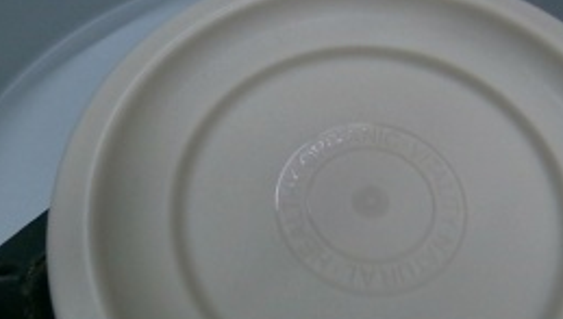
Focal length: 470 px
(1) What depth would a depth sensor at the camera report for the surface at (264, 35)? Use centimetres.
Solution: 8.5
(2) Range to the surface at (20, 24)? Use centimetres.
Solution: 17.3
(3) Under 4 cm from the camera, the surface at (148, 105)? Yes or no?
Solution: no
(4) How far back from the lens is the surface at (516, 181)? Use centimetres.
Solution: 7.3
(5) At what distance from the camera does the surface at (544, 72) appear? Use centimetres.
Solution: 7.8
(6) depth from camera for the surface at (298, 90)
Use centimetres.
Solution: 8.2
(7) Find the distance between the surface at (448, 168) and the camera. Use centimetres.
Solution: 7.4
